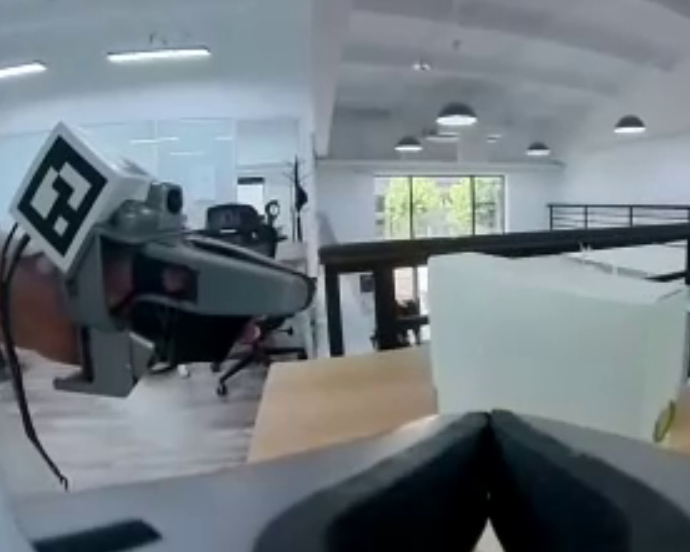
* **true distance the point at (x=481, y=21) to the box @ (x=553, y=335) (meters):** 5.23
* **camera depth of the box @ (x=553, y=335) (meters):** 0.23
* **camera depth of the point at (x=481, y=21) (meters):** 3.99
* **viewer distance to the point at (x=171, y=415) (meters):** 2.41
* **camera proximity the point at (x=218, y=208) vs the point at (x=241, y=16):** point at (x=218, y=208)
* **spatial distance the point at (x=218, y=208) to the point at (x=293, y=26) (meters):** 3.74
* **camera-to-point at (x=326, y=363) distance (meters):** 0.96
